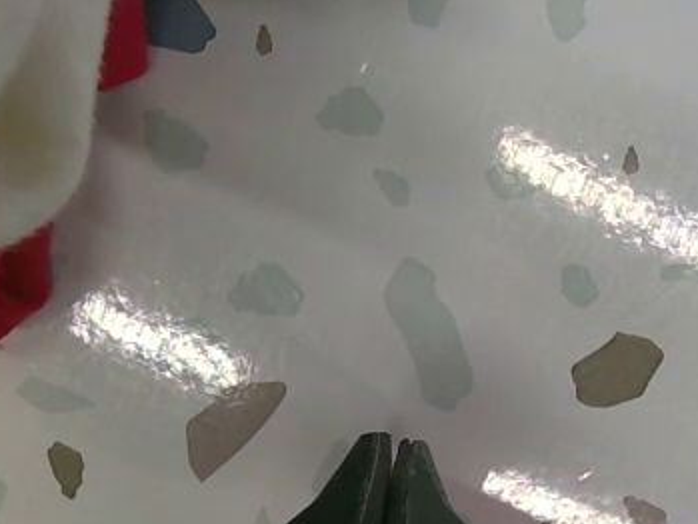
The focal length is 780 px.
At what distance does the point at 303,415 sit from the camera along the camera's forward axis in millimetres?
161

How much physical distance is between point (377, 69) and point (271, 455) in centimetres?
8.0

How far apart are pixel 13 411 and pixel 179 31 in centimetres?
8.4

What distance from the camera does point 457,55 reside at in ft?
0.48

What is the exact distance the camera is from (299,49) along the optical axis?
15.0 cm

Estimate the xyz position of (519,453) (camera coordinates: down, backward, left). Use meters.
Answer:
(0.040, -0.158, -0.035)

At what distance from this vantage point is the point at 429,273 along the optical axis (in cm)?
15.4

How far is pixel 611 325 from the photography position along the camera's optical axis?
152 millimetres

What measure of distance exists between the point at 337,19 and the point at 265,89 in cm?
1.9

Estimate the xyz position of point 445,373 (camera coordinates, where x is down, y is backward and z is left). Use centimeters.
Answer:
(2.3, -15.7, -2.0)

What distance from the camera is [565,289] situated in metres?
0.15

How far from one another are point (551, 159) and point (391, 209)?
0.03 meters

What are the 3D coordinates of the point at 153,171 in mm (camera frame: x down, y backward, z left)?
(-17, -156, 37)

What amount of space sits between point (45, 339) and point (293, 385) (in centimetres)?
5.1

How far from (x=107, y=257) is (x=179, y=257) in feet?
0.05

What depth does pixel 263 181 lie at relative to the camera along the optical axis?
0.15m

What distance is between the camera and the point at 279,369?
160 millimetres

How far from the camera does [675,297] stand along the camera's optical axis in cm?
15.0
